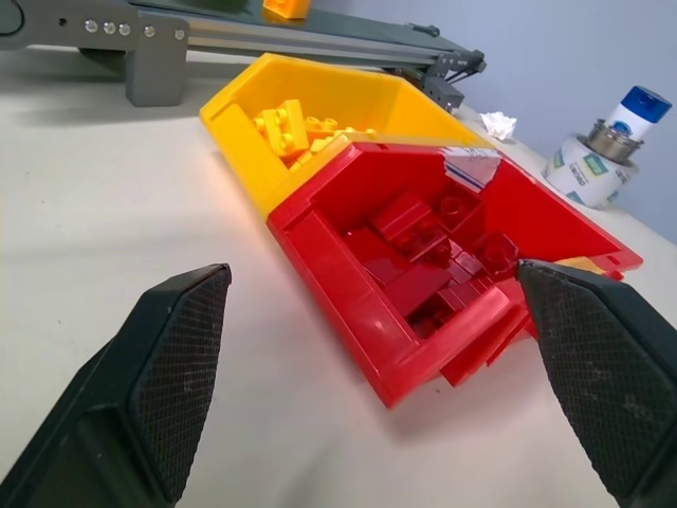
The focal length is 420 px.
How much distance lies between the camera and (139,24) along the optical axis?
0.934ft

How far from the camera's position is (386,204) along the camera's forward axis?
26.7cm

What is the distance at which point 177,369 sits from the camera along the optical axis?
0.070 m

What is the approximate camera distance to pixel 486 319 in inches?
6.65

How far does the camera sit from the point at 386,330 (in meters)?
0.182

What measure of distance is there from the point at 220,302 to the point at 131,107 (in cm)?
28.4

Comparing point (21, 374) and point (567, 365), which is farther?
point (21, 374)

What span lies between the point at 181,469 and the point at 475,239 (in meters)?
0.259

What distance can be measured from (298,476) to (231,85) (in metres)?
0.247

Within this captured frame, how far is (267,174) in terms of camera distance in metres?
0.255

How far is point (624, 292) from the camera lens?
0.073 meters

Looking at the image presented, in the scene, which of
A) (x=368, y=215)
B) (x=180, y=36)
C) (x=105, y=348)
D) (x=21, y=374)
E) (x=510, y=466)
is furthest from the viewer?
(x=180, y=36)

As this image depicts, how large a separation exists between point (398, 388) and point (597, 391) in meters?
0.107

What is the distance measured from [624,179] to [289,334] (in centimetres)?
50.2

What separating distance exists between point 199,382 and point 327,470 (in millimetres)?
105

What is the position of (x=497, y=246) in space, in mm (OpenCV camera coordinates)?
(111, -4, 285)

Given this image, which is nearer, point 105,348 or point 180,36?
point 105,348

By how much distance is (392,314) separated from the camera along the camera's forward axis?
18.4 centimetres

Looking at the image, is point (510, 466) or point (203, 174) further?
point (203, 174)

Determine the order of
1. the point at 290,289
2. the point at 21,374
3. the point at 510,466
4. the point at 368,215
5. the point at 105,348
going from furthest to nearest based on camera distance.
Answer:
the point at 368,215, the point at 290,289, the point at 510,466, the point at 21,374, the point at 105,348

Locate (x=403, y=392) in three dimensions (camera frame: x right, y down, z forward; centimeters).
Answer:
(2.9, 5.8, 17.2)

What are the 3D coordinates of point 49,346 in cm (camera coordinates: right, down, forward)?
(-11.1, 3.7, 16.2)

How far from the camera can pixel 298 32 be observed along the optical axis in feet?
1.383
